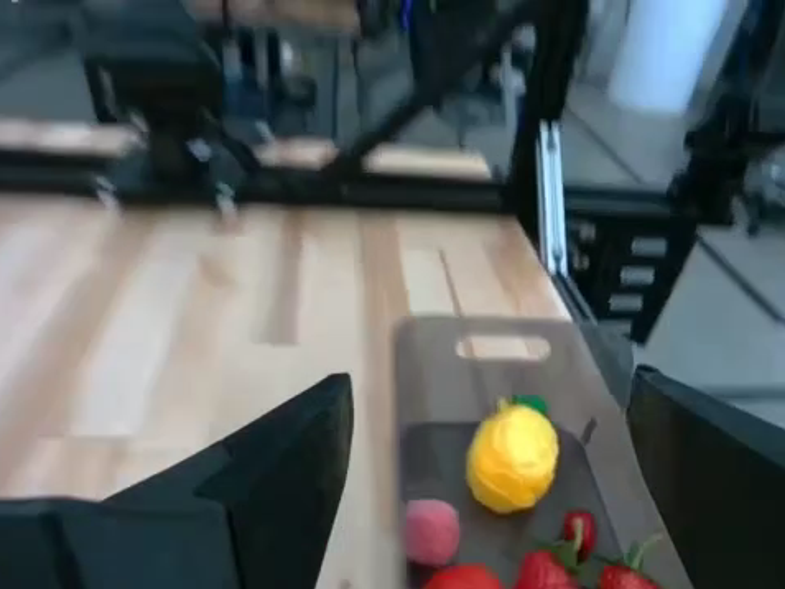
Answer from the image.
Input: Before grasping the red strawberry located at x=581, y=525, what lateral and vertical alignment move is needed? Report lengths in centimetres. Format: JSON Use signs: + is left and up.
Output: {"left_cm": -6.3, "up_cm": -14.5}
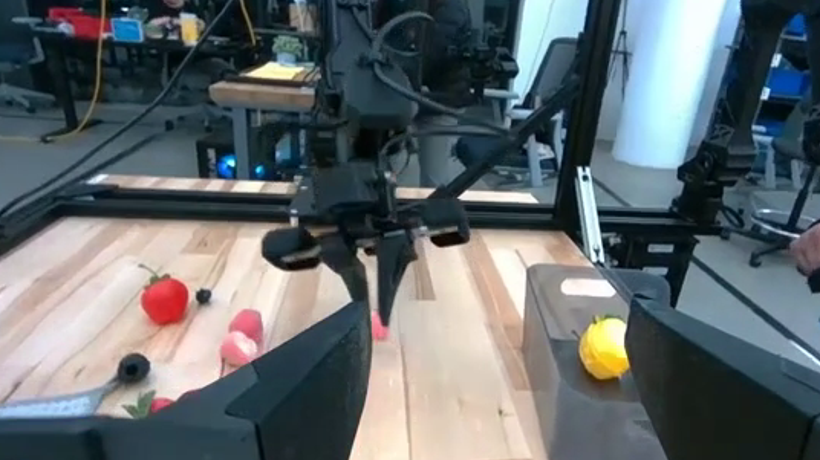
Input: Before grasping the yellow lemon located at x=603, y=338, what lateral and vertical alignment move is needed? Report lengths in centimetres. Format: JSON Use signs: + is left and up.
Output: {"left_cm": -12.5, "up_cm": -18.3}
